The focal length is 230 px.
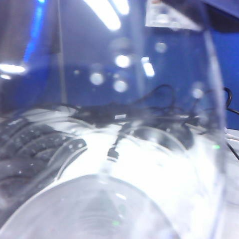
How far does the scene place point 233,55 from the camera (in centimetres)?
51.5

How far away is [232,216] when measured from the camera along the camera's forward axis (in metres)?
0.295

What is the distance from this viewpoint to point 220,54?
0.526m

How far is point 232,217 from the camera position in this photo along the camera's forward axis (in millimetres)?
292

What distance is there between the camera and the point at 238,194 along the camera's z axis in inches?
13.09

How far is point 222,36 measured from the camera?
0.513 meters
